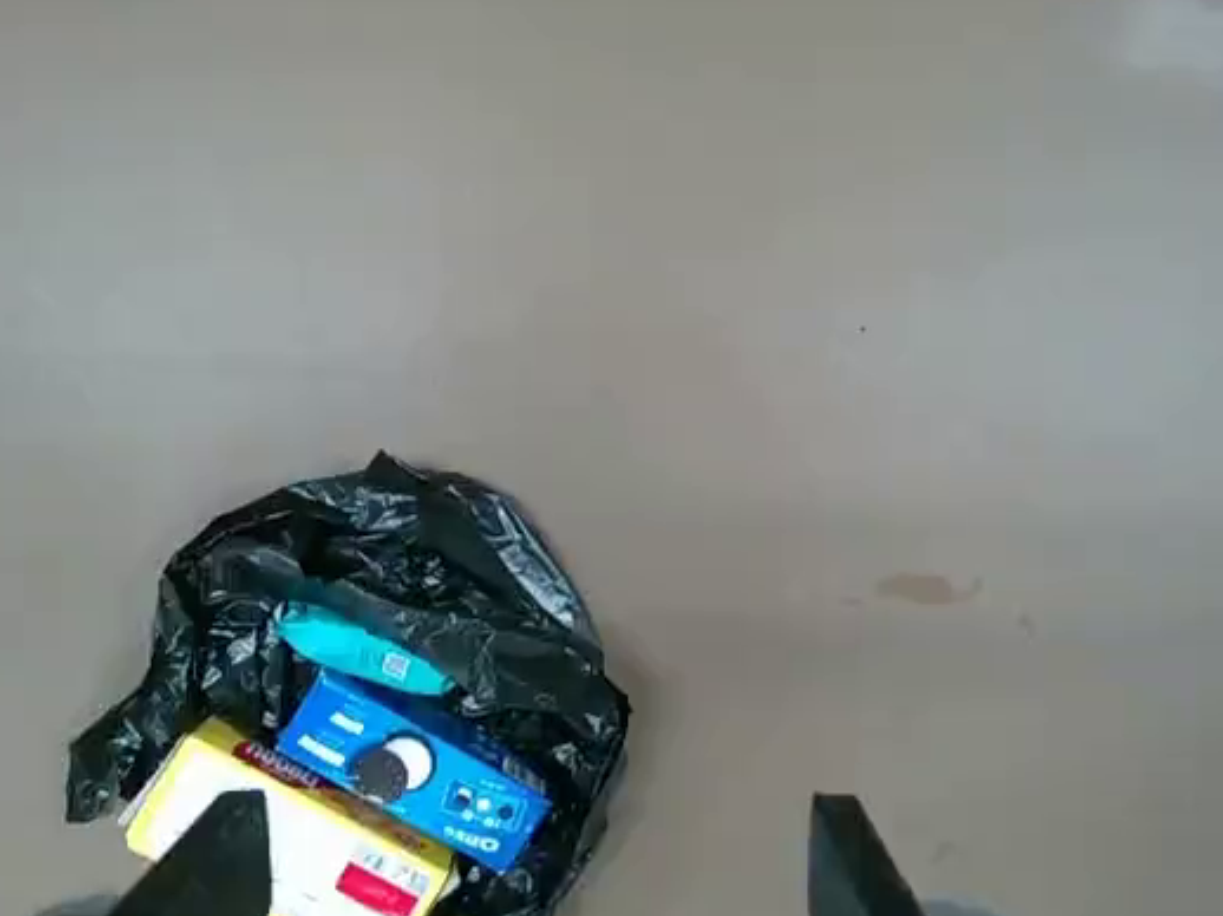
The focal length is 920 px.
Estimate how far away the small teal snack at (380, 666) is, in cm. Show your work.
Physical size ~ 11.4 cm
Edge pixels: (282, 616), (440, 696)
Size in pixels = sqrt((440 - 282)**2 + (696 - 616)**2) = 177 px
Distance = focal length * physical size / size in pixels = 920 * 11.4 / 177 = 59.3 cm
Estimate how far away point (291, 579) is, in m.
0.548
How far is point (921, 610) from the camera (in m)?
0.669
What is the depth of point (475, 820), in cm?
60.6
